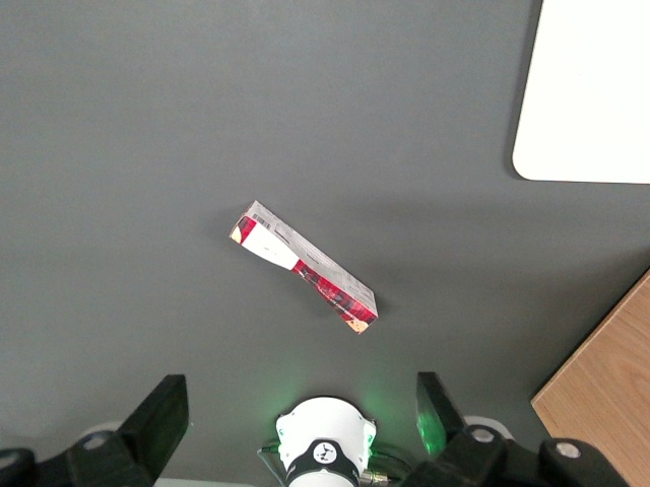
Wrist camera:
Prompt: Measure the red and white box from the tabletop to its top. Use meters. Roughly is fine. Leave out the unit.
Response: 0.09

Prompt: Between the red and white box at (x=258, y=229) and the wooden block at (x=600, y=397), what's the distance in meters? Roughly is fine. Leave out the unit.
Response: 0.55

